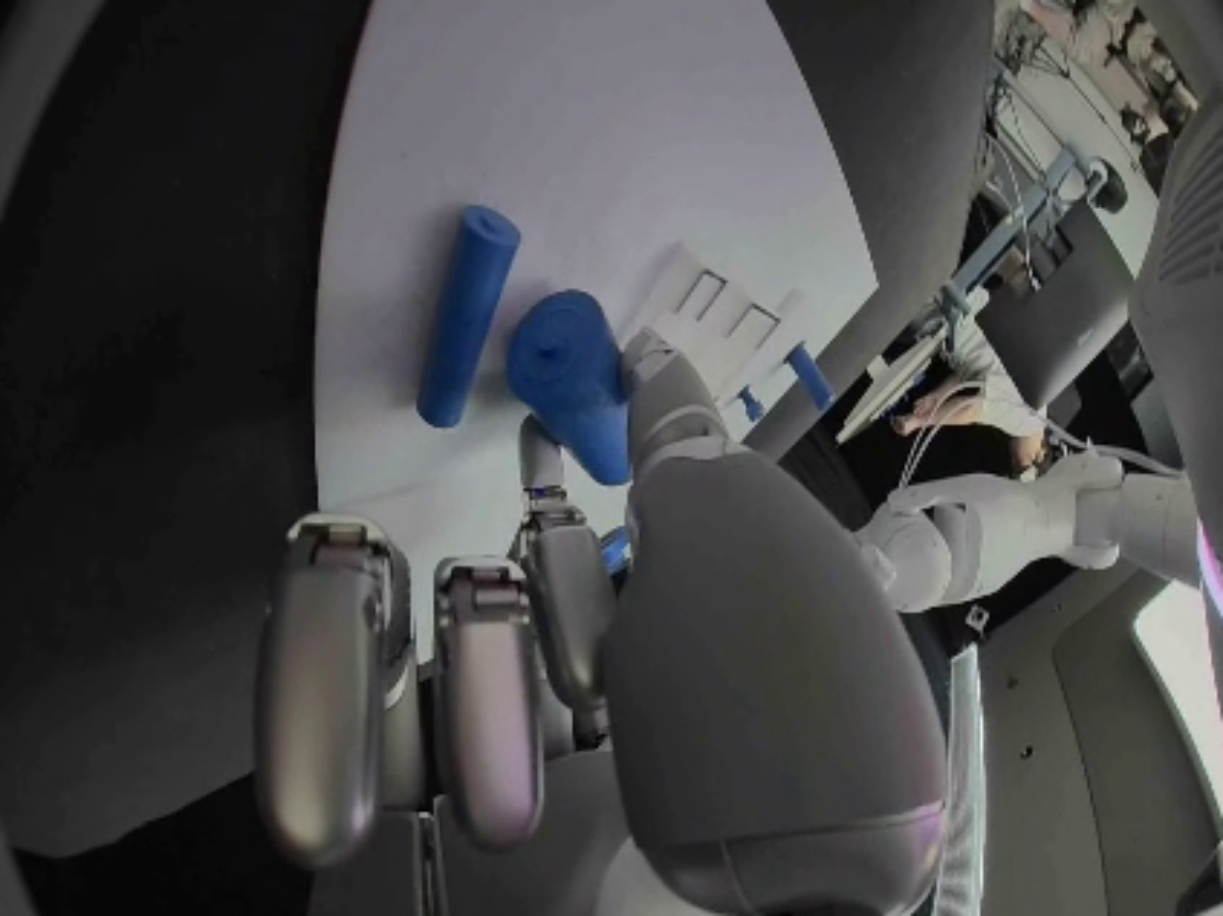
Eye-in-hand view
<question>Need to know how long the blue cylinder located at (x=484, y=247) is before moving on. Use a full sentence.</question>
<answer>The maximum extent of the blue cylinder located at (x=484, y=247) is roughly 5.0 cm.</answer>
